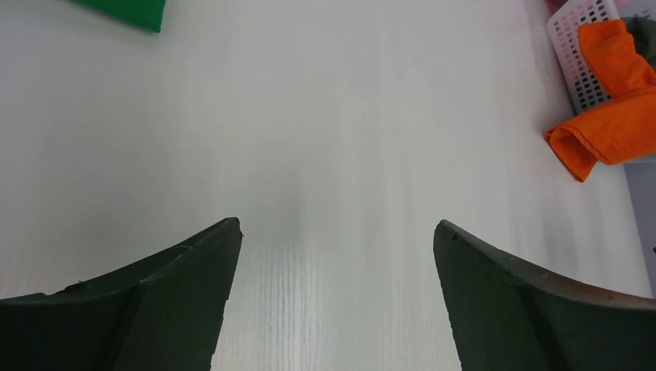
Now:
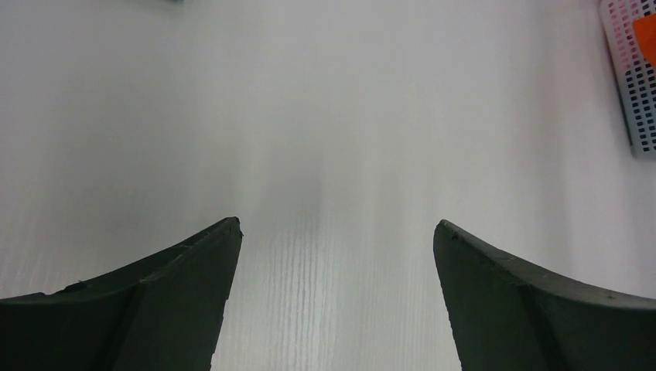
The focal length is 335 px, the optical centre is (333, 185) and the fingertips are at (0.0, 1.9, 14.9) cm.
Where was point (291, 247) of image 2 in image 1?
[269, 258]
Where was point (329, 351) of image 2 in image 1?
[310, 356]
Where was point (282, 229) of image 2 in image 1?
[260, 242]
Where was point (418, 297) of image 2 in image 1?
[396, 301]
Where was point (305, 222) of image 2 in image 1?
[282, 233]
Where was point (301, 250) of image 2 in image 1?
[278, 260]
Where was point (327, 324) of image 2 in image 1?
[308, 329]
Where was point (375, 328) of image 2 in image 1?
[355, 332]
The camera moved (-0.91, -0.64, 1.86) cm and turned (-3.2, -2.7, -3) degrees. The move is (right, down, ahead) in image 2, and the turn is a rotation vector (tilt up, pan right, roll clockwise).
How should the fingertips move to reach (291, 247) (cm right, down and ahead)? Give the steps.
Same point in image 1: (269, 258)
Lens distortion: small
With the camera's turn undone = (269, 258) rotated by (3.2, 2.7, 3) degrees = (283, 235)
Parallax in y = 235 - 247 = -12 px
Pixels from centre = 235 - 185 = 50 px
Depth = (focal length * move down - pixels from centre * move ahead) / parallax = (335 * (-0.64) - 50 * 1.86) / (-12) = (-214.4 - 93) / (-12) = -307.4 / (-12) = 25.6 cm
Right of the camera = (x - centre x) * depth / focal length = (291 - 333) * 25.6 / 335 = -3.2 cm
Down from the camera = (y - centre y) * depth / focal length = (247 - 185) * 25.6 / 335 = 4.7 cm
From the fingertips = (right, down, depth) - fingertips = (-3.2, 4.7, 25.6) - (0.0, 1.9, 14.9) = (-3.2, 2.8, 10.7) cm
Would the fingertips close on that exact spot? no
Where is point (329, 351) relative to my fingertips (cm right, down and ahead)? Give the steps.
Same point in image 1: (310, 356)
Lens distortion: small
With the camera's turn undone = (310, 356) rotated by (3.2, 2.7, 3) degrees = (318, 332)
Parallax in y = 332 - 351 = -19 px
Pixels from centre = 332 - 185 = 147 px
Depth = (focal length * move down - pixels from centre * move ahead) / parallax = (335 * (-0.64) - 147 * 1.86) / (-19) = (-214.4 - 273.42) / (-19) = -487.82 / (-19) = 25.7 cm
Right of the camera = (x - centre x) * depth / focal length = (329 - 333) * 25.7 / 335 = -0.3 cm
Down from the camera = (y - centre y) * depth / focal length = (351 - 185) * 25.7 / 335 = 12.7 cm
From the fingertips = (right, down, depth) - fingertips = (-0.3, 12.7, 25.7) - (0.0, 1.9, 14.9) = (-0.3, 10.8, 10.8) cm
Would the fingertips close on that exact spot? no
